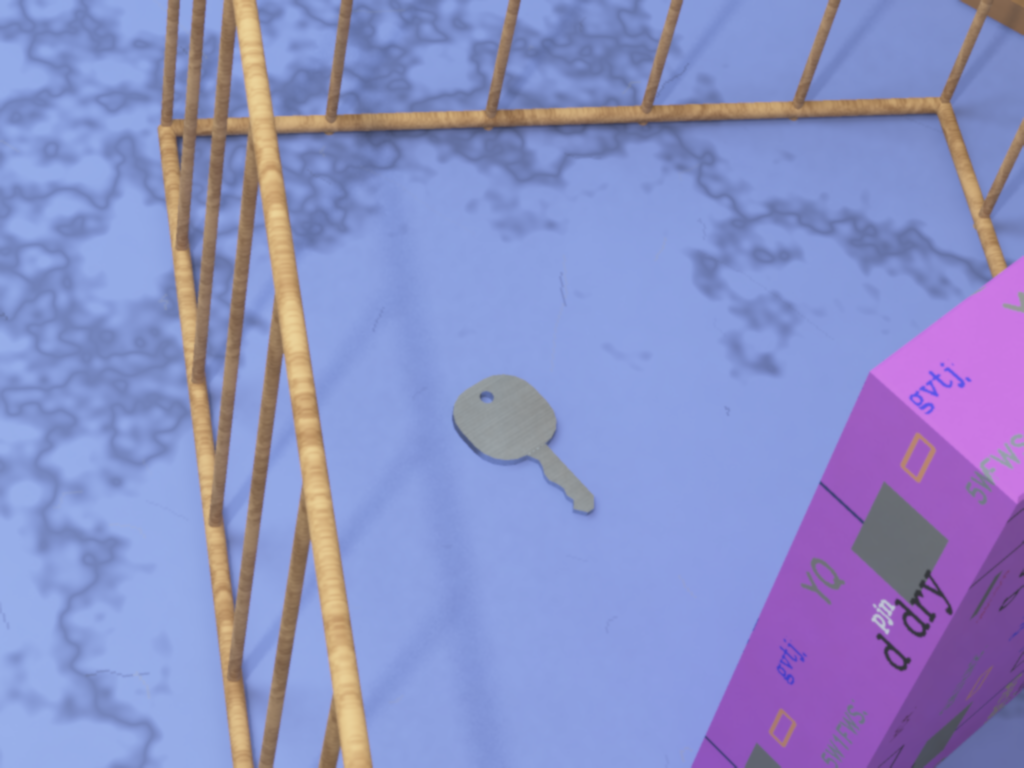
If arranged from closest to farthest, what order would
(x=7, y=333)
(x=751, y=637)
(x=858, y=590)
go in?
1. (x=858, y=590)
2. (x=751, y=637)
3. (x=7, y=333)

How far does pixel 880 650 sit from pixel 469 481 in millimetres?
170

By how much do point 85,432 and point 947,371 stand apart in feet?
0.878

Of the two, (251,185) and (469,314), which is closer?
(251,185)

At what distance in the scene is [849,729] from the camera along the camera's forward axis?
58.3 cm

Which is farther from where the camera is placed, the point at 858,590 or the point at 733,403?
the point at 733,403

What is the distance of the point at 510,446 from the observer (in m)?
0.702

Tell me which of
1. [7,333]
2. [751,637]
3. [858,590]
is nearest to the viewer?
[858,590]

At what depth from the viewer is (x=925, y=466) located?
51.2 centimetres

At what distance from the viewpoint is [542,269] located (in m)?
0.744

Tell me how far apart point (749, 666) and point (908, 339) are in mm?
177

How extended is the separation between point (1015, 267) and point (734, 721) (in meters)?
0.148

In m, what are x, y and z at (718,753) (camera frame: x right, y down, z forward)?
(0.051, 0.091, 0.634)

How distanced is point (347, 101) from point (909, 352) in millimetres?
297

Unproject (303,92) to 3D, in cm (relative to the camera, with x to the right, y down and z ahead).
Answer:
(-6.2, -8.7, 76.9)

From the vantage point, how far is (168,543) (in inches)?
26.45

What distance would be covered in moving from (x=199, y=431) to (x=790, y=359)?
0.172 metres

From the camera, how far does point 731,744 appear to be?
62.7cm

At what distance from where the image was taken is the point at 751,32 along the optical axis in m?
0.811

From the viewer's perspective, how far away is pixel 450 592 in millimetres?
676

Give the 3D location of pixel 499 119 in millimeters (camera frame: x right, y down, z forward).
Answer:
(-4, -79, 768)

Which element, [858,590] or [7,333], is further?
[7,333]

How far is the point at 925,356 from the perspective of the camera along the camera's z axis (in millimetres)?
513
